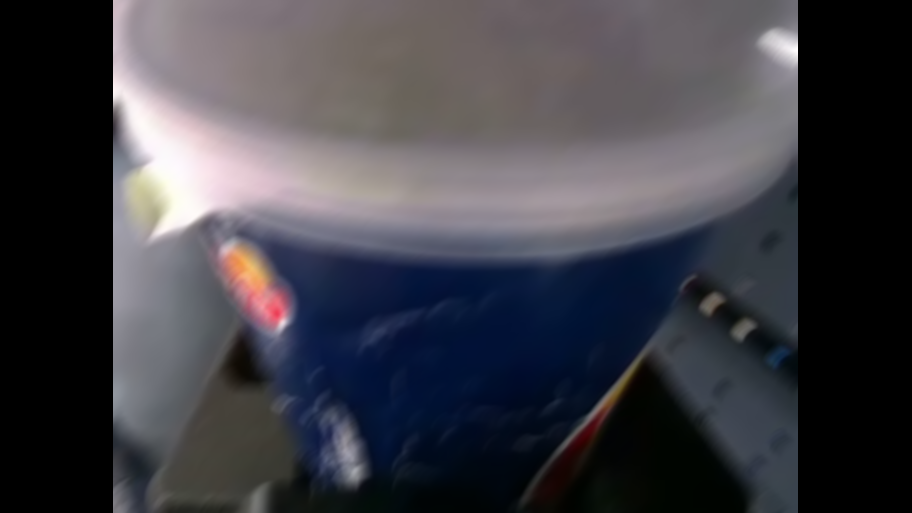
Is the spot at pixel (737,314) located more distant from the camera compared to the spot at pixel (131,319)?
No

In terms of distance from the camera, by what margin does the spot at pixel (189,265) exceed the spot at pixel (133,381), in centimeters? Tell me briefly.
4.7 cm.

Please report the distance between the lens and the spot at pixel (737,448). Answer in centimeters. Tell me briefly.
It's 27.7 cm away.

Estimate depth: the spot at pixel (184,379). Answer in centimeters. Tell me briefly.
It's roughly 28.3 cm from the lens.

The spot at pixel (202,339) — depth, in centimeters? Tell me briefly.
Maybe 29.8 cm.

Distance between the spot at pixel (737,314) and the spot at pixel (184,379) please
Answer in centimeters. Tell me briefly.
Estimated: 25.6 cm.

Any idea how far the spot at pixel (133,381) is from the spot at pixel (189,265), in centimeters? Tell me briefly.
Close to 7.7 cm.

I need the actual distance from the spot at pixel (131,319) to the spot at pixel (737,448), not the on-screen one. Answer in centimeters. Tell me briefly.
approx 30.6 cm

